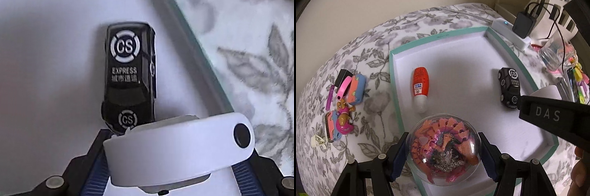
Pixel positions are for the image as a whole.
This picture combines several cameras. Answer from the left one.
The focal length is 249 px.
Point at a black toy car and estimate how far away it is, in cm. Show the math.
Location: (130, 67)
Edges: (105, 77), (155, 79)
Span in pixels = √((155 − 105)² + (79 − 77)²) = 50 px
Actual span ≈ 3.1 cm
Distance from the camera = focal length × actual span / span in pixels = 249 × 3.1 / 50 = 15.4 cm
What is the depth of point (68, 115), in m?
0.165
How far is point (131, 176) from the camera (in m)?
0.078
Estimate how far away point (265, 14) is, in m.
0.180
